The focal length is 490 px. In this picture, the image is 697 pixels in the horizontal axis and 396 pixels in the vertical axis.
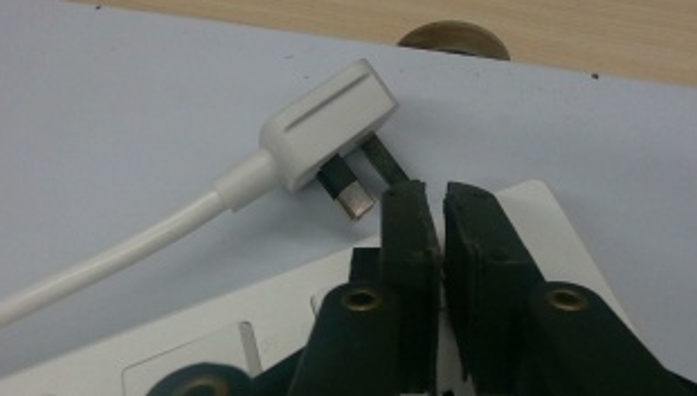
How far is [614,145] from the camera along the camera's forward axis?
0.473 feet

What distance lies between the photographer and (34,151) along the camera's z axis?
0.184 metres

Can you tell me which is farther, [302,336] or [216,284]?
[216,284]

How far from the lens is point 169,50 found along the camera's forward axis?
0.197 meters

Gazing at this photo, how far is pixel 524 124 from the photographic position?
0.152 metres

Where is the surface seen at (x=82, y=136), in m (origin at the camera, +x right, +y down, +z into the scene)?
(-0.095, -0.022, 0.183)

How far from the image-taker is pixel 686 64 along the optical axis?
181 mm

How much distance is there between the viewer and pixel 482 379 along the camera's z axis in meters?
0.074

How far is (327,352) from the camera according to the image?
6.2 centimetres

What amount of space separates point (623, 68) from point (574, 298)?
0.511ft

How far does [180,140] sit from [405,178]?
0.083 m

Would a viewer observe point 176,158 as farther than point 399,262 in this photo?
Yes

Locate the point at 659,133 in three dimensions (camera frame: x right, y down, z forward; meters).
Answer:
(0.096, -0.020, 0.143)

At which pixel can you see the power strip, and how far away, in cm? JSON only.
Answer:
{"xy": [189, 347], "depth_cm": 11.2}

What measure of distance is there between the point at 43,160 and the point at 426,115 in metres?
0.135

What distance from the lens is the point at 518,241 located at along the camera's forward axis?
7.6 centimetres

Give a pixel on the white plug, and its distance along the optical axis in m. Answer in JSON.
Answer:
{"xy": [324, 129], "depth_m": 0.125}

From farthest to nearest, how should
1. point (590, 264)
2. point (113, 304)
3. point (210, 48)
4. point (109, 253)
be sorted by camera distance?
point (210, 48), point (113, 304), point (109, 253), point (590, 264)

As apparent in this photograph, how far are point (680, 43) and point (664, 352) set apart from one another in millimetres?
135
